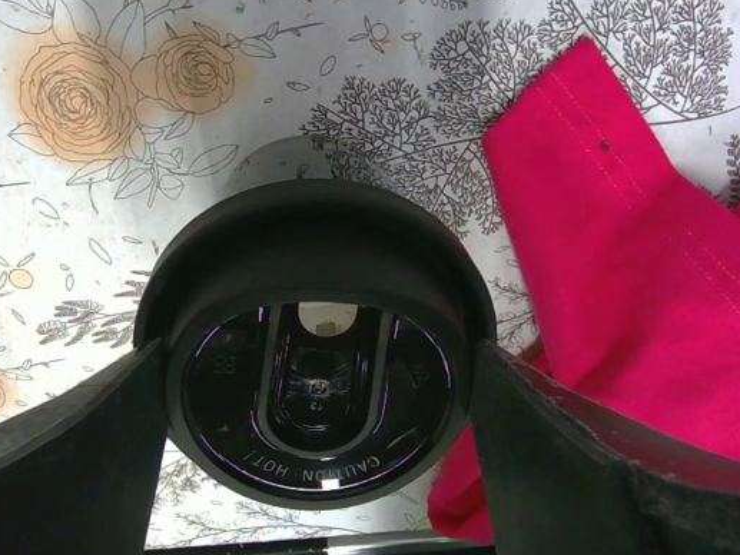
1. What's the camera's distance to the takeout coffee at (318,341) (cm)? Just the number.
13.7
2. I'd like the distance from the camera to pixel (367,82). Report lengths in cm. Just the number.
21.3
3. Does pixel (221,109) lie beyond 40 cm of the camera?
No
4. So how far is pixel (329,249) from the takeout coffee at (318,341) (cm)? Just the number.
2.3
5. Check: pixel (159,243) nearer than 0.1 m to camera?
No
